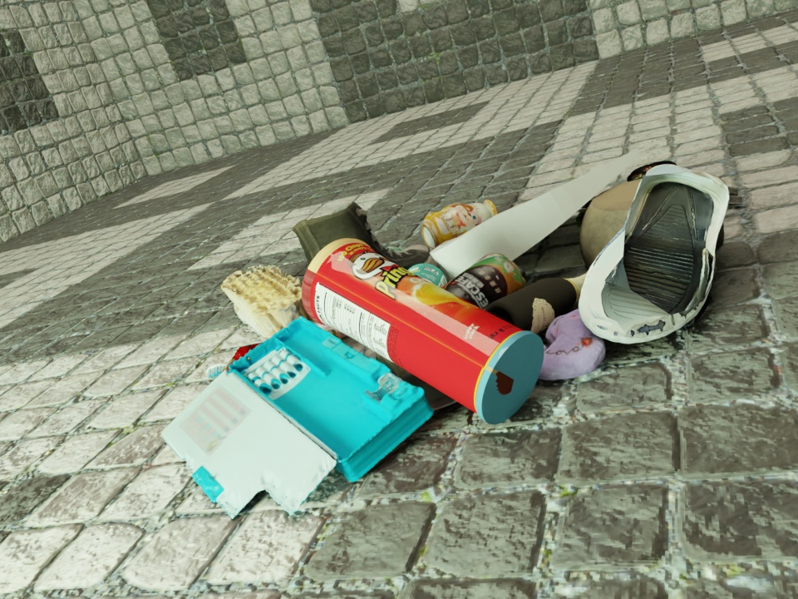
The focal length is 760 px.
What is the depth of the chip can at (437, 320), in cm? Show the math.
Opposite edges: (306, 268), (534, 389)
True size parallel to the image plane ≈ 22.4 cm
Size in pixels = √((534 - 306)² + (389 - 268)²) = 258 px
Depth = focal length · true size / size in pixels = 760 · 22.4 / 258 = 66.0 cm
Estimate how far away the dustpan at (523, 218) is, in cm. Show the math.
Opposite edges: (435, 260), (641, 156)
True size parallel to the image plane ≈ 28.8 cm
Size in pixels = √((641 - 435)² + (260 - 156)²) = 231 px
Depth = focal length · true size / size in pixels = 760 · 28.8 / 231 = 94.8 cm
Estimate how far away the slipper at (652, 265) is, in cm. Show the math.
Opposite edges: (710, 174), (613, 342)
True size parallel to the image plane ≈ 18.6 cm
Size in pixels = √((710 - 613)² + (342 - 174)²) = 194 px
Depth = focal length · true size / size in pixels = 760 · 18.6 / 194 = 72.9 cm
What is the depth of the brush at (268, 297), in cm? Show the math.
Opposite edges: (234, 271), (271, 336)
True size parallel to the image plane ≈ 10.0 cm
Size in pixels = √((271 - 234)² + (336 - 271)²) = 75 px
Depth = focal length · true size / size in pixels = 760 · 10.0 / 75 = 101.3 cm
